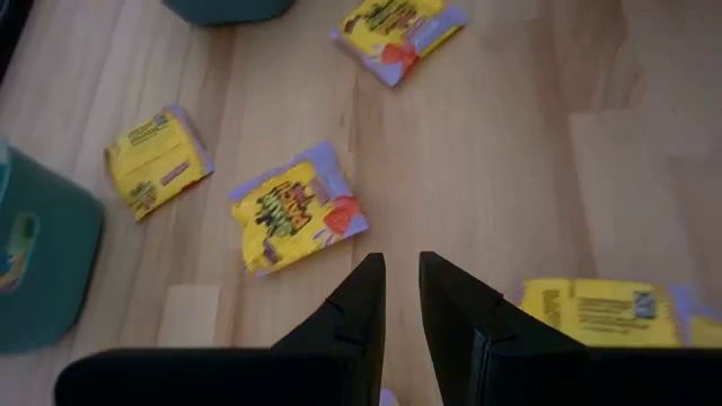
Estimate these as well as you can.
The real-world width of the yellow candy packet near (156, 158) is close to 2.9 inches.
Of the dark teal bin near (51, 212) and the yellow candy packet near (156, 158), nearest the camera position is the dark teal bin.
